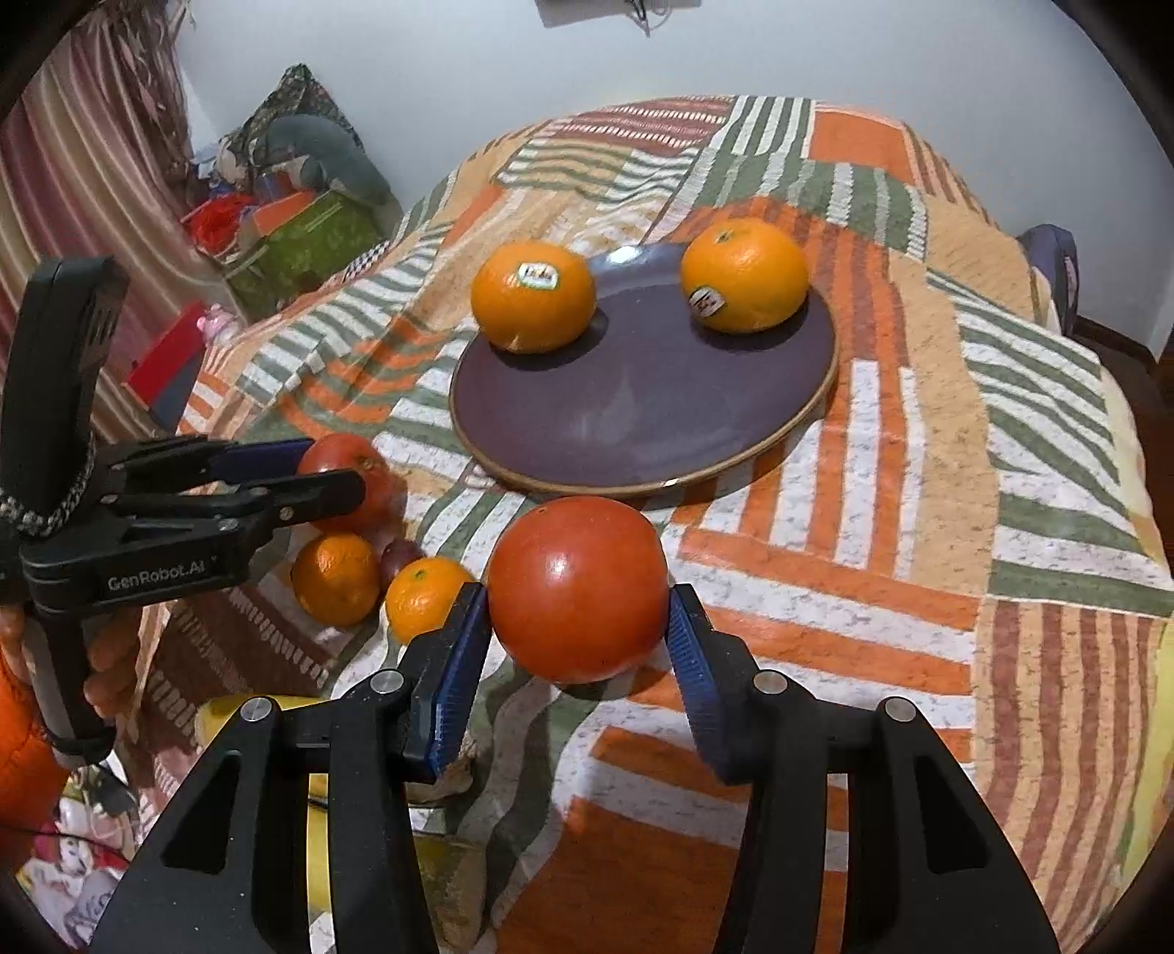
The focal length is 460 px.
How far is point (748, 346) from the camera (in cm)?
19.6
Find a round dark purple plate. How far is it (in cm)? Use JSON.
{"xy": [654, 402], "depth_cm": 19.5}
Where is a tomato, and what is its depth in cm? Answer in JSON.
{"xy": [577, 581], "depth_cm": 9.8}
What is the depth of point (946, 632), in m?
0.106
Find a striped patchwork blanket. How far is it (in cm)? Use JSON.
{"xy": [952, 541], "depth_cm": 11.7}
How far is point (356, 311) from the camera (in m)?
0.367
